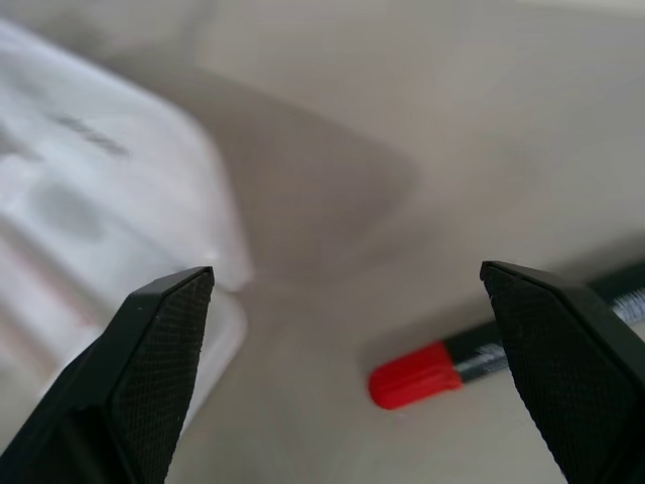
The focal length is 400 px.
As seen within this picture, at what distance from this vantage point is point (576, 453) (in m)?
0.065

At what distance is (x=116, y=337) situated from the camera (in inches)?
2.49

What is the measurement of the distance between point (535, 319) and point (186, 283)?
0.234ft

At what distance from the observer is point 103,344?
62 millimetres

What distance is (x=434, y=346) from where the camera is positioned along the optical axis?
14.8 centimetres

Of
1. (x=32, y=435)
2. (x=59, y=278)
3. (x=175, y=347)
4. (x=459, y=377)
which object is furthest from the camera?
(x=59, y=278)

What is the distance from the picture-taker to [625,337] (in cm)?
6.2

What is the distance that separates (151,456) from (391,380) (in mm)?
101

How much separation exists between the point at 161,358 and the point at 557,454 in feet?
0.239

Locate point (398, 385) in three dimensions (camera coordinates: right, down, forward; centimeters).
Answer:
(3.1, 5.3, 14.5)

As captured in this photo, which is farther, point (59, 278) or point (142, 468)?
point (59, 278)

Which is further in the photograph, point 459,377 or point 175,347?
point 459,377

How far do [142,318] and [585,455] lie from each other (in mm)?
77

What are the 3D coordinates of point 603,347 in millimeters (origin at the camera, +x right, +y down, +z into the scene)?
(45, 16, 60)

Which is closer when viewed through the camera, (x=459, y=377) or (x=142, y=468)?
(x=142, y=468)

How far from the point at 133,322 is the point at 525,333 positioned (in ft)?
0.249

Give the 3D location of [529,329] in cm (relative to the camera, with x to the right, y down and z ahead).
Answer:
(4.4, 1.8, 8.0)

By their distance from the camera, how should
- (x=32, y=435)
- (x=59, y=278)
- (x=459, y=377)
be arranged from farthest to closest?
1. (x=59, y=278)
2. (x=459, y=377)
3. (x=32, y=435)

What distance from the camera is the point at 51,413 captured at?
0.054 metres

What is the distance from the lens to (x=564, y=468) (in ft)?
0.224

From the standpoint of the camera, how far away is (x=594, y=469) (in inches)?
2.44

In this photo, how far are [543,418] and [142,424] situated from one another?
0.072m

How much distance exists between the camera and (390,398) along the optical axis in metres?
0.145
